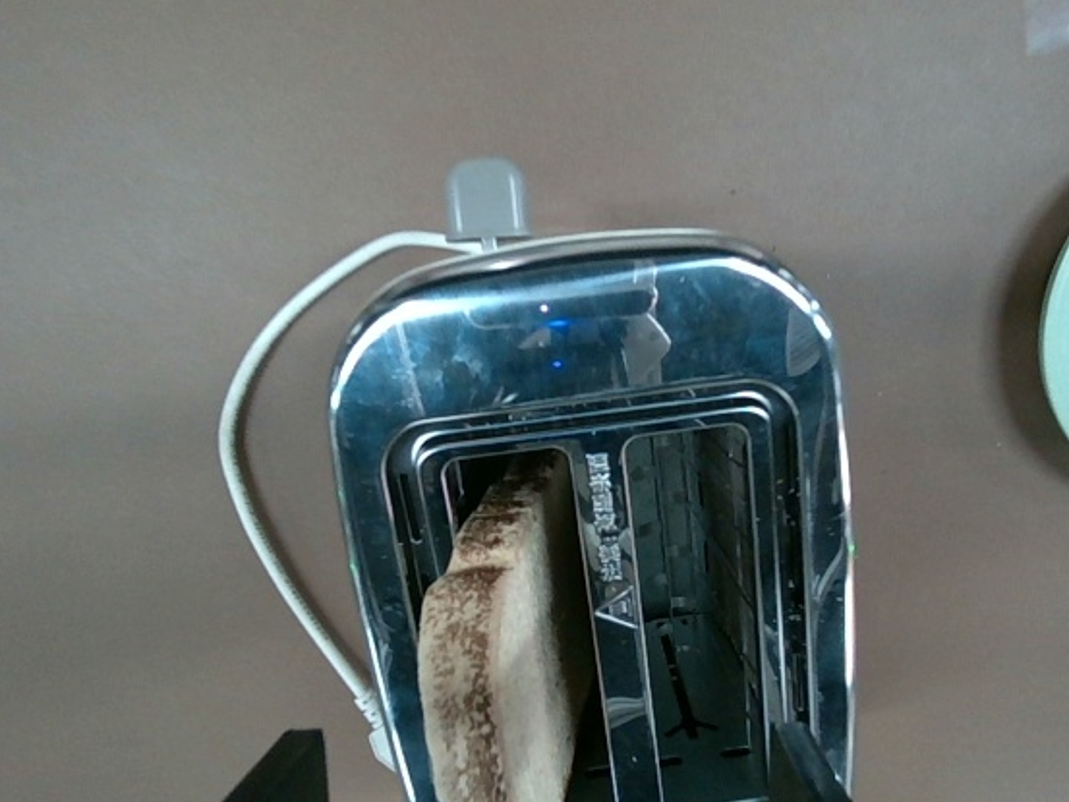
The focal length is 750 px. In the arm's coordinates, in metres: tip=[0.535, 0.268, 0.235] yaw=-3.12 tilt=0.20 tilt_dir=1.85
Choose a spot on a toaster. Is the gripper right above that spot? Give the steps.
Toaster: at (664, 356)
Where the gripper would land: (554, 608)
Offset right in the picture ≈ 0.033 m
Offset up in the picture ≈ 0.076 m
Picture right, in the arm's axes = (cos(yaw), sin(yaw)) = (cos(-3.12), sin(-3.12)) = (-1.000, -0.022)
Picture up, in the arm's axes = (-sin(yaw), cos(yaw)) = (0.022, -1.000)
Move = offset right × picture right + offset up × picture up = 0.033 × (-1.000, -0.022) + 0.076 × (0.022, -1.000) = (-0.031, -0.077) m
Target = tip + move = (0.535, 0.268) + (-0.031, -0.077) = (0.504, 0.191) m
Length of the move = √((-0.031)² + (-0.077)²) = 0.083 m
Lined up (within 0.02 m)? 0.083 ≥ 0.02, so no
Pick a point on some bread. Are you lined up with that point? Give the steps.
Bread: at (505, 650)
Where the gripper would land: (554, 608)
Offset right in the picture ≈ -0.012 m
Offset up in the picture ≈ 0.005 m (measured in the arm's xy plane; from this camera angle, the point appears below the landing spot)
Picture right, in the arm's axes = (cos(yaw), sin(yaw)) = (cos(-3.12), sin(-3.12)) = (-1.000, -0.022)
Picture up, in the arm's axes = (-sin(yaw), cos(yaw)) = (0.022, -1.000)
Move = offset right × picture right + offset up × picture up = -0.012 × (-1.000, -0.022) + 0.005 × (0.022, -1.000) = (0.012, -0.005) m
Target = tip + move = (0.535, 0.268) + (0.012, -0.005) = (0.547, 0.263) m
Length of the move = √(0.012² + (-0.005)²) = 0.013 m
Lined up (within 0.02 m)? 0.013 < 0.02, so yes
